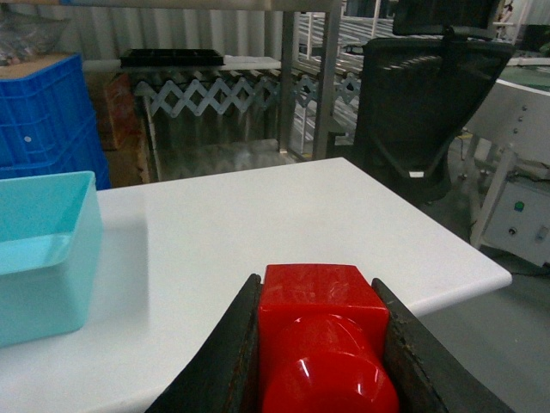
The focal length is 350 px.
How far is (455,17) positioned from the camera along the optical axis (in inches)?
41.76

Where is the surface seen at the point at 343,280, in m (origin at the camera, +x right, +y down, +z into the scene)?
(0.018, 0.018, 0.096)

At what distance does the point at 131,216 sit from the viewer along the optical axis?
0.615m

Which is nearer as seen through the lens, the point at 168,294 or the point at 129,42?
the point at 168,294

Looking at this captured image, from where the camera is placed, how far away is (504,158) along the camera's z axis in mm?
1448

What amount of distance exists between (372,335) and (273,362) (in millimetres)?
25

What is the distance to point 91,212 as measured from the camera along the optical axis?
1.592 feet

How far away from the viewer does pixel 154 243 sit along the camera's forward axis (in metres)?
0.549

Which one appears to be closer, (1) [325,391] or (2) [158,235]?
(1) [325,391]

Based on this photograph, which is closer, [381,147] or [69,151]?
[69,151]

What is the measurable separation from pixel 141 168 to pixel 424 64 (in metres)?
0.984

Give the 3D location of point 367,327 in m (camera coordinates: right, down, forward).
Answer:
(0.021, 0.027, 0.083)

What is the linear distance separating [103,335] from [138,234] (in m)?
0.205

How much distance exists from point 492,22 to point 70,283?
135.6cm

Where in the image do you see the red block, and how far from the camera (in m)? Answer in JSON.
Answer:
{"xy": [320, 336], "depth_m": 0.073}

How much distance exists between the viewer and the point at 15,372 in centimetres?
35.7

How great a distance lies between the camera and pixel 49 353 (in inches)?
14.78

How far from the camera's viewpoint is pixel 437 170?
1.369 m
